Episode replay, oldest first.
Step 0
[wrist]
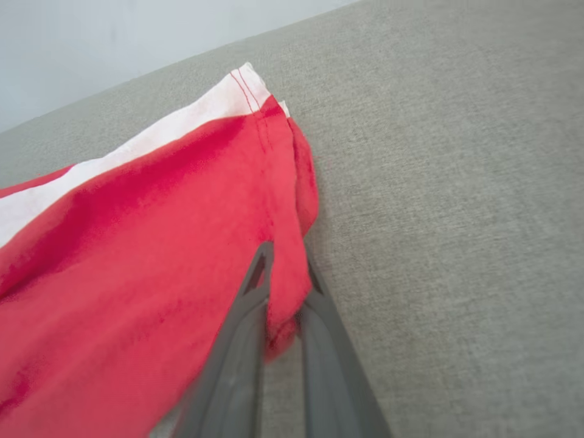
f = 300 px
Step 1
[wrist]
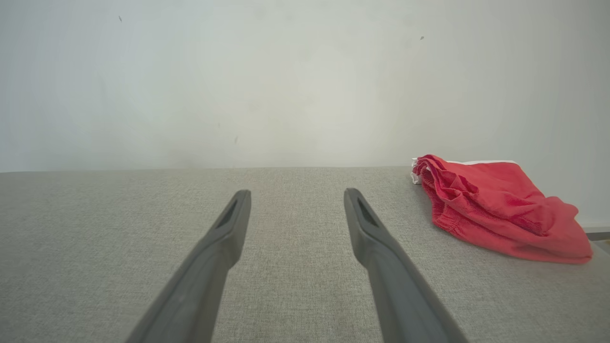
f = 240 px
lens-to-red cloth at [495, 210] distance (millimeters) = 213
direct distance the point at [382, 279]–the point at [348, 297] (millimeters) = 125
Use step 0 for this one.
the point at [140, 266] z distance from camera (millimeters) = 142
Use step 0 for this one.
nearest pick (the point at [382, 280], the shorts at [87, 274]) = point at [382, 280]
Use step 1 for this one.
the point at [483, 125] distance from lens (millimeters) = 502
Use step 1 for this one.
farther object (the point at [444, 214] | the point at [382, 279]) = point at [444, 214]
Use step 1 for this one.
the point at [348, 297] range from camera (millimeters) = 182
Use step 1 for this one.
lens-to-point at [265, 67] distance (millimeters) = 459
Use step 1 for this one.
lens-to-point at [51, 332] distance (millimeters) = 152
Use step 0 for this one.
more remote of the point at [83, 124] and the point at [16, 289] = point at [83, 124]
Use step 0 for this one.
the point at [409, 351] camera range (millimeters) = 104
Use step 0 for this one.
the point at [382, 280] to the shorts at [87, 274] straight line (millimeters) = 142
